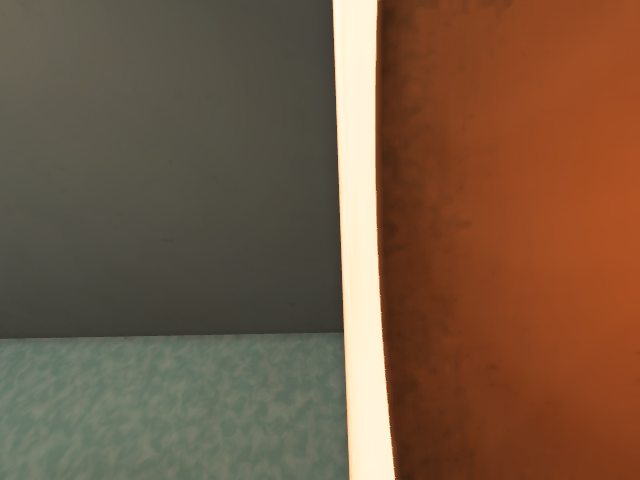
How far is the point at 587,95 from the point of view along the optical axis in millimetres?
80

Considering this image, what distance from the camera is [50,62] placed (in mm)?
638

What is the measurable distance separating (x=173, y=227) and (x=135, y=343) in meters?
0.691

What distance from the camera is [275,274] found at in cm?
105.9

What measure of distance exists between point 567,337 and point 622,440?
2.5 cm

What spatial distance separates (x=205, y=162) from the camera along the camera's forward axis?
0.783 m

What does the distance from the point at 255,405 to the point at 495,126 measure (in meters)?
1.196

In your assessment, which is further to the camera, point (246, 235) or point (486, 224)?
point (246, 235)

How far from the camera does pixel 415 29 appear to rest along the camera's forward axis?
243 mm

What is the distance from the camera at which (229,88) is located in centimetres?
66.5

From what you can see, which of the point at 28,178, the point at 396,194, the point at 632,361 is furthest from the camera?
the point at 28,178

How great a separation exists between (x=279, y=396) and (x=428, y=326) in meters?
1.038

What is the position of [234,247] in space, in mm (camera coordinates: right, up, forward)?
(-259, -23, 978)

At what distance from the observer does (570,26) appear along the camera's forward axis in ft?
0.278

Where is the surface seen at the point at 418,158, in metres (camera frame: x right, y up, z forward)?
(0.075, 0.062, 0.248)

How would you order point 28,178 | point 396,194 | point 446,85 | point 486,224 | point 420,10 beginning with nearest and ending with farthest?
point 486,224, point 446,85, point 420,10, point 396,194, point 28,178

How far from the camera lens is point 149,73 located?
0.648m

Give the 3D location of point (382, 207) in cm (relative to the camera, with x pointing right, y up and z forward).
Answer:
(8.9, 4.6, 46.2)

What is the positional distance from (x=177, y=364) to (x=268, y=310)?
1.377 ft

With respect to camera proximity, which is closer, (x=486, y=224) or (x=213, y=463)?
(x=486, y=224)

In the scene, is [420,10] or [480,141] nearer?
[480,141]

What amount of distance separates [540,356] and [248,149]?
73.9 centimetres

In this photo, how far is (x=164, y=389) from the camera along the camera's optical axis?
1174mm
